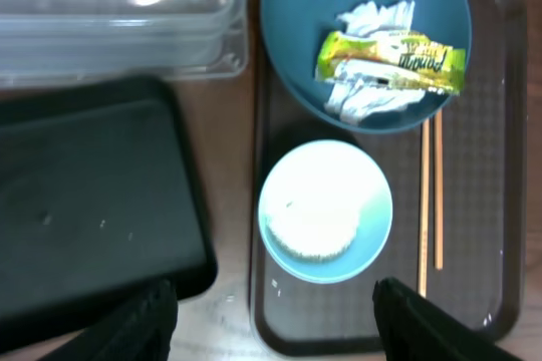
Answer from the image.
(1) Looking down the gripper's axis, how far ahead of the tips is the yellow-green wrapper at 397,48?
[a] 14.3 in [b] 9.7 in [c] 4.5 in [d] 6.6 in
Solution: b
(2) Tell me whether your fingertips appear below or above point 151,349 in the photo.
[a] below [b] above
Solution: b
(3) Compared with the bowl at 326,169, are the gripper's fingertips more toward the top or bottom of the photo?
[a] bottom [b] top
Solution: a
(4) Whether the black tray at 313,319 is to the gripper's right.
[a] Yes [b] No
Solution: a
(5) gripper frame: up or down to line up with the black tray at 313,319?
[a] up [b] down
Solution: b
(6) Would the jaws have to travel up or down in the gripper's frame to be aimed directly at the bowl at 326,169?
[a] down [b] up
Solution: a
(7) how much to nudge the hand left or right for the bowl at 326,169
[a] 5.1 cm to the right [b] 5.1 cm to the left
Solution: a
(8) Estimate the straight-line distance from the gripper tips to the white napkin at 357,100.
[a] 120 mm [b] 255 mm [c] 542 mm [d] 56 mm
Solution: b
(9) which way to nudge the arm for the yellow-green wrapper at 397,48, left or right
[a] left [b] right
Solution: b
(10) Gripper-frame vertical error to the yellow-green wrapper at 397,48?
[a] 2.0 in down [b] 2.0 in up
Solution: b
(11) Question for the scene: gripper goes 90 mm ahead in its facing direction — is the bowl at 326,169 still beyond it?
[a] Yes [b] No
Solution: a
